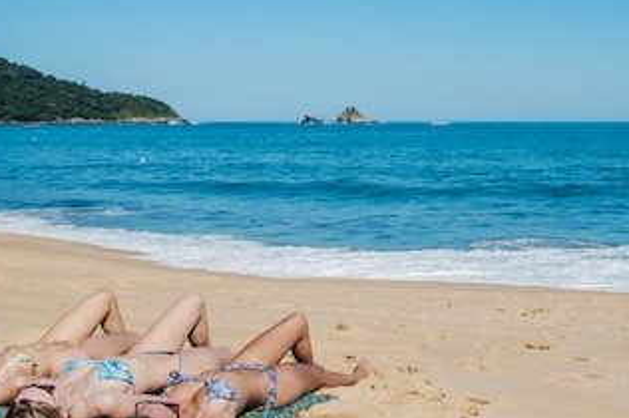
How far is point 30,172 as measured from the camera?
126 feet

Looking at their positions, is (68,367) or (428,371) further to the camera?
(428,371)

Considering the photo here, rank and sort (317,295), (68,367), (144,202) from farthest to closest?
(144,202)
(317,295)
(68,367)

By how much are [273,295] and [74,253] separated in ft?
19.2

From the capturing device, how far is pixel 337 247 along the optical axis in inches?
619

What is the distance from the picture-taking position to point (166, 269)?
1287 centimetres

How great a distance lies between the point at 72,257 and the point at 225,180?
69.3 feet

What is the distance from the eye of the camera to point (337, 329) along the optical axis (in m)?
8.05

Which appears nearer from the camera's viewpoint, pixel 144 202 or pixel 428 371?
pixel 428 371

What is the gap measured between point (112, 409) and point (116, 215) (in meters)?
17.6

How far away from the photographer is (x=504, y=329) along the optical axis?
8.06m

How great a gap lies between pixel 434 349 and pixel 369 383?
4.70 feet

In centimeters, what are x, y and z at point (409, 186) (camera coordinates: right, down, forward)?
(397, -97, 3047)

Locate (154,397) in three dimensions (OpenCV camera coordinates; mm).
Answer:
(-1048, 1232, 5134)

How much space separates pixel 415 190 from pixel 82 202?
478 inches

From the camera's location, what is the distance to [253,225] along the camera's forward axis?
19.5 m

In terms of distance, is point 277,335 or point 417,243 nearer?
point 277,335

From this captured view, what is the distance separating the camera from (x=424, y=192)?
91.7ft

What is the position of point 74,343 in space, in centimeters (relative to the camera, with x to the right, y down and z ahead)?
(-184, 102, 600)

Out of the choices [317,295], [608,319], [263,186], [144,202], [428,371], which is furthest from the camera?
[263,186]

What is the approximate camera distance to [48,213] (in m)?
22.4

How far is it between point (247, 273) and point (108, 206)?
43.1 ft

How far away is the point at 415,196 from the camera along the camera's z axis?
26546 millimetres
